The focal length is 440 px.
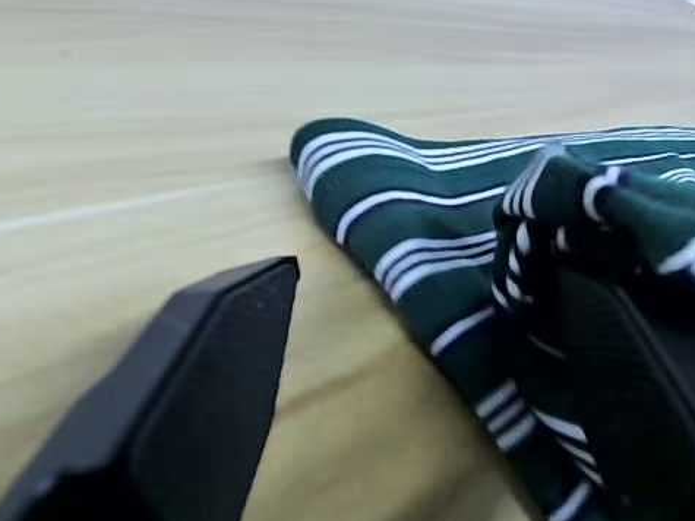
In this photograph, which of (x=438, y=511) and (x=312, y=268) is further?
(x=312, y=268)

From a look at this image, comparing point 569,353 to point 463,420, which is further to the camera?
point 463,420

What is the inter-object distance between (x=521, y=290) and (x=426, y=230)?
0.137 feet

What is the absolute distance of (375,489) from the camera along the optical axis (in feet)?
0.317

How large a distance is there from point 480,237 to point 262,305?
7.5cm

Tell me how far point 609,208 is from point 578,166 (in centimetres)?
1.1

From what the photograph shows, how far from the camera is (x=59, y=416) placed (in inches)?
3.63

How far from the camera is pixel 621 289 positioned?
68 millimetres

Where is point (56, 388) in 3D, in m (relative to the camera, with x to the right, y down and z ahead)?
(-0.058, 0.026, 0.096)

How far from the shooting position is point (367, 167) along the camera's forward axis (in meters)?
0.141

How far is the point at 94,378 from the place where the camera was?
9.9 centimetres

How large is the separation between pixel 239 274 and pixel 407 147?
0.304 ft

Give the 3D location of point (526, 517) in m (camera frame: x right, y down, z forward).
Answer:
(0.041, 0.059, 0.100)

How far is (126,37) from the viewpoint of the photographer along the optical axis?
0.186 meters

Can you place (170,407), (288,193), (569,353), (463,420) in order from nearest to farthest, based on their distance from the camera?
(170,407), (569,353), (463,420), (288,193)

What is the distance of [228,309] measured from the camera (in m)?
0.069

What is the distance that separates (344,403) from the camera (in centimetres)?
10.7

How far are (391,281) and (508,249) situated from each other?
3.9 cm

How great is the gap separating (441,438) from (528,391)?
2.5cm

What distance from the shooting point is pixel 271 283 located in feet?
0.276

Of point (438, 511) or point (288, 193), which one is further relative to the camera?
point (288, 193)

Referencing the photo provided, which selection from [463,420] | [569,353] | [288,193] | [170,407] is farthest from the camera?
[288,193]

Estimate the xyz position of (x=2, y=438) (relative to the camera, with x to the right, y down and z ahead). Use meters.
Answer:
(-0.063, 0.033, 0.088)
